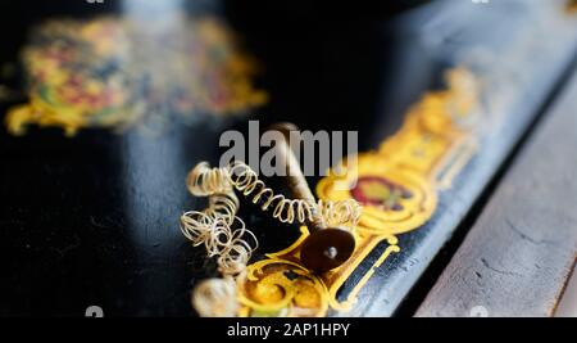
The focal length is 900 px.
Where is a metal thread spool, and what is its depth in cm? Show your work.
Position in the image: (321, 235)
Edges: (277, 123), (334, 267)
Apparent span = √((334 - 277)² + (267 - 123)²) = 155 px
Physical span ≈ 3.8 cm
Depth = focal length · physical span / apparent span = 900 · 3.8 / 155 = 22.1 cm
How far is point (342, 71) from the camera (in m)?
0.306
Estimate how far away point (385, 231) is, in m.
0.239
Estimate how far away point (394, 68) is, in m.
0.308
